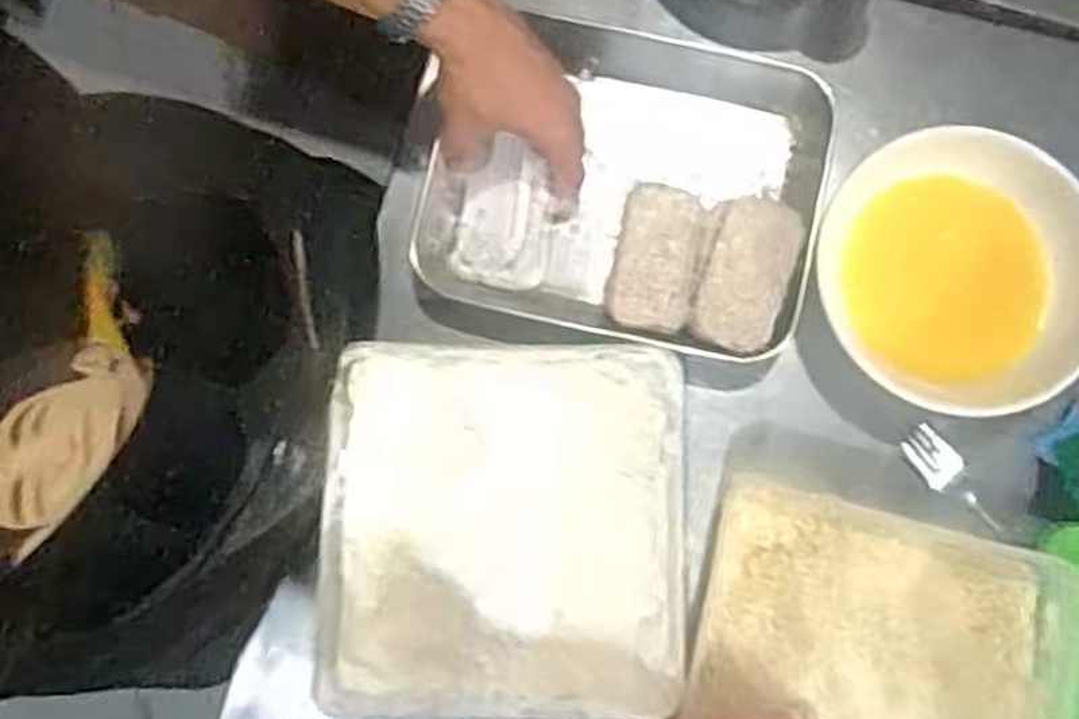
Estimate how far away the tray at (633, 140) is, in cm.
63.7
